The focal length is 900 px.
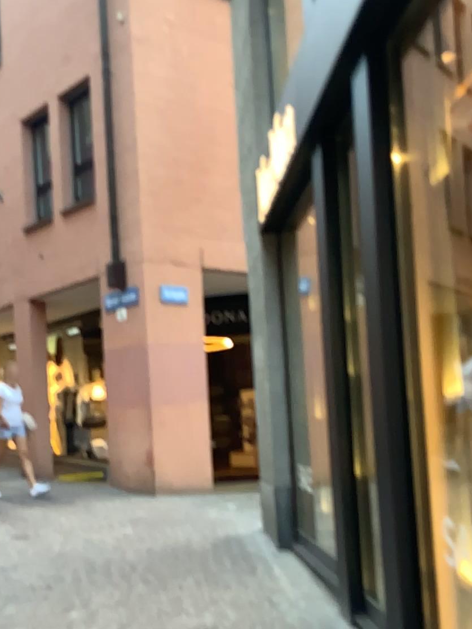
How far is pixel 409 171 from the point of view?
3.54 metres

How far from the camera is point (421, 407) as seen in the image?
3.21 meters

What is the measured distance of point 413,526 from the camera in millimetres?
3311

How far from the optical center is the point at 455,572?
2.87m

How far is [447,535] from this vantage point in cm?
289

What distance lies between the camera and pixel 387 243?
139 inches

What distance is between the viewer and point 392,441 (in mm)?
3412

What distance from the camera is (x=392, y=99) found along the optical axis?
354 centimetres
